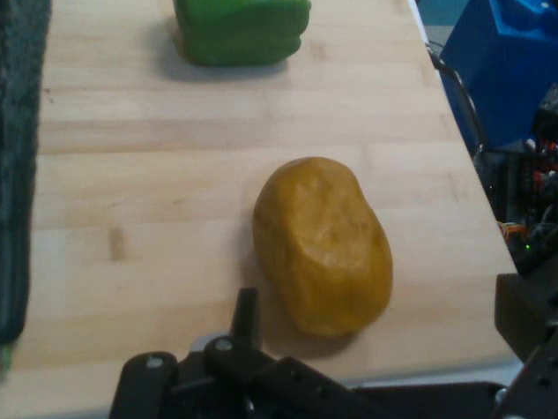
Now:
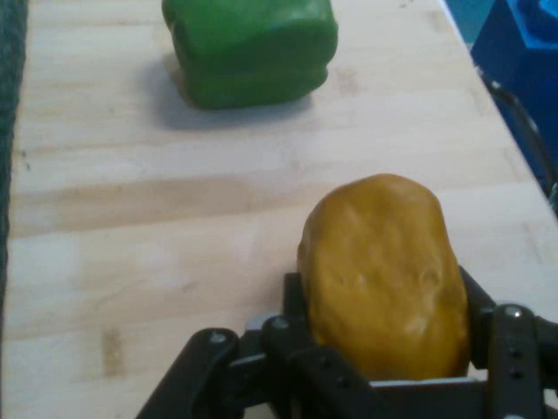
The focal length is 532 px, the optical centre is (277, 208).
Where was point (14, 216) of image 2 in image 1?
[41, 138]
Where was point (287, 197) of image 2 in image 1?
[260, 140]
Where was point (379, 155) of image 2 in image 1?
[338, 113]
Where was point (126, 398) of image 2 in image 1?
[126, 276]
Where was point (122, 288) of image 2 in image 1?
[125, 198]
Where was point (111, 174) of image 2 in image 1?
[119, 112]
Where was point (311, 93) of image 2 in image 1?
[286, 59]
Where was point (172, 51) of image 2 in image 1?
[173, 16]
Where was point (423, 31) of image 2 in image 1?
[387, 13]
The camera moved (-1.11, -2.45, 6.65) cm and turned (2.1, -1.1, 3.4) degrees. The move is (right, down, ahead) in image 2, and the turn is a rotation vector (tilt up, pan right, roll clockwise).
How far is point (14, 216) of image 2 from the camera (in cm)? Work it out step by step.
Match in image 1: (41, 138)
Lens distortion: small
Corrected for the turn = (41, 138) rotated by (-2.1, 1.1, -3.4) degrees = (51, 172)
Parallax in y = 172 - 216 = -44 px
Pixels from centre = 172 - 208 = -36 px
Depth = (focal length * move down - pixels from centre * move ahead) / parallax = (532 * (-2.45) - (-36) * 6.65) / (-44) = (-1303.4 - (-239.4)) / (-44) = -1064 / (-44) = 24.2 cm
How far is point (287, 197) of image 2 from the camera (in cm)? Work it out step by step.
Match in image 1: (260, 140)
Lens distortion: small
Corrected for the turn = (260, 140) rotated by (-2.1, 1.1, -3.4) degrees = (267, 161)
Parallax in y = 161 - 197 = -36 px
Pixels from centre = 161 - 208 = -47 px
Depth = (focal length * move down - pixels from centre * move ahead) / parallax = (532 * (-2.45) - (-47) * 6.65) / (-36) = (-1303.4 - (-312.55)) / (-36) = -990.85 / (-36) = 27.5 cm
